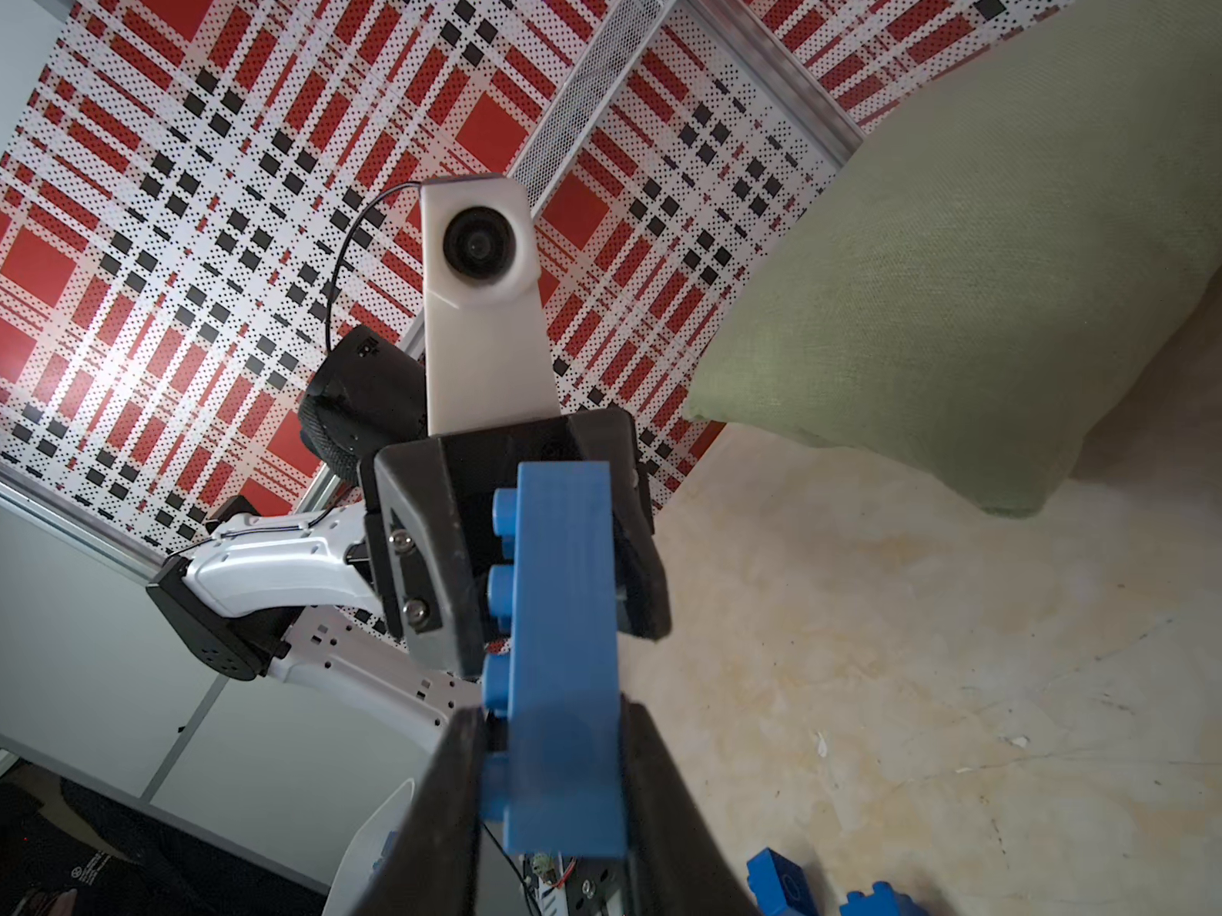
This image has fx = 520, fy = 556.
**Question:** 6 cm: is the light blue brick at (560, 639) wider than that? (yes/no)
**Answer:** no

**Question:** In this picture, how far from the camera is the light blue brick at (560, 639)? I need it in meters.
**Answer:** approx. 0.098 m

